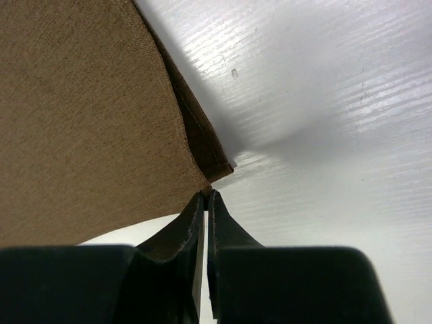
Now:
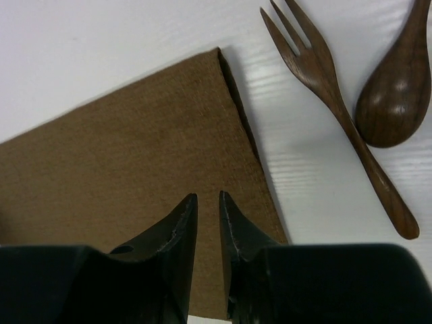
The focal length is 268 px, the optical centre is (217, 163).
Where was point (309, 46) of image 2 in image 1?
out of view
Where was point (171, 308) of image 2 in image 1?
on the gripper
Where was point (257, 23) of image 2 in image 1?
out of view
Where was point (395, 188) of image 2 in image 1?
out of view
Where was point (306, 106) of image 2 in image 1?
out of view
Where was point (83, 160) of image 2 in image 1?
out of view
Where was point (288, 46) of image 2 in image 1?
out of view
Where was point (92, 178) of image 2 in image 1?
out of view
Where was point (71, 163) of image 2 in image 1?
out of view
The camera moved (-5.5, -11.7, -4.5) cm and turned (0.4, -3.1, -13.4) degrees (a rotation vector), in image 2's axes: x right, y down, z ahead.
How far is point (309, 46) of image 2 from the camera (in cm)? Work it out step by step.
Same point in image 1: out of view, so can't triangulate
Estimated depth ≈ 15.3 cm
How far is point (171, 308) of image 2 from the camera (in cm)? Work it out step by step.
Same point in image 1: it moves with the camera, so can't triangulate
Estimated depth ≈ 6.9 cm
